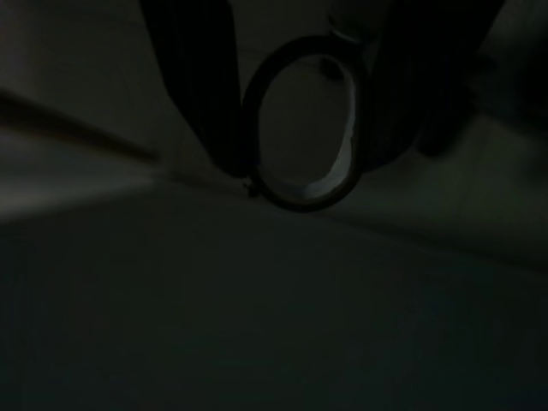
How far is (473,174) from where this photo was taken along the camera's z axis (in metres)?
0.60

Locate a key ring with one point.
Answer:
(301,124)

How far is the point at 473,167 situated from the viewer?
1.951ft

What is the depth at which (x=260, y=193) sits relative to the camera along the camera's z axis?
91 millimetres

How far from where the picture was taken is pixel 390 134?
0.259 feet

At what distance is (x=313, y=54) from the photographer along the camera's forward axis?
91 millimetres

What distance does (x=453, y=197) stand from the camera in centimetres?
62.8

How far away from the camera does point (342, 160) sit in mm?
94
